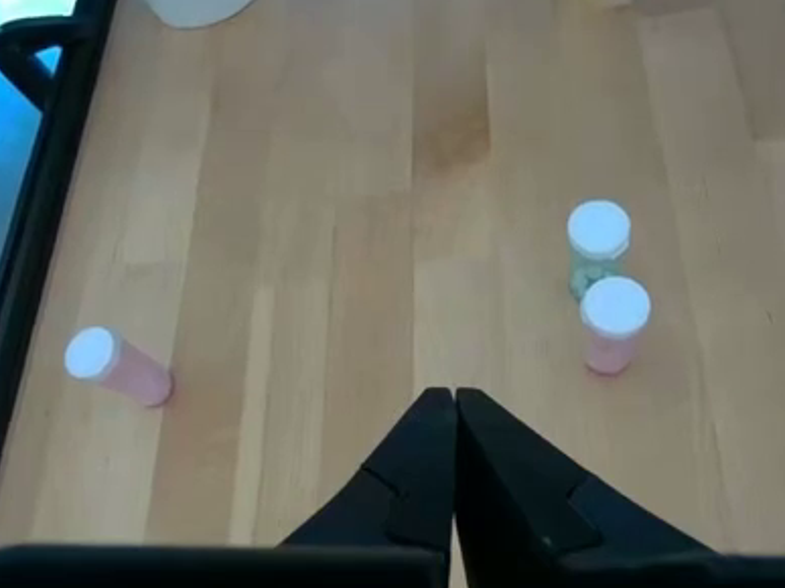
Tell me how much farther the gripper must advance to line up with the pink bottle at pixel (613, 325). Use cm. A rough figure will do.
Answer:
~15 centimeters
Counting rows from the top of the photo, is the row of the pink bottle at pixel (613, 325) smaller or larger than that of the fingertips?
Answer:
smaller
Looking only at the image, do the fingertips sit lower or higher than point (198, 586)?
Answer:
higher
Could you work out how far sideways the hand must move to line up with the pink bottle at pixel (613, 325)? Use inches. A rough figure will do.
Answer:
3 inches to the right
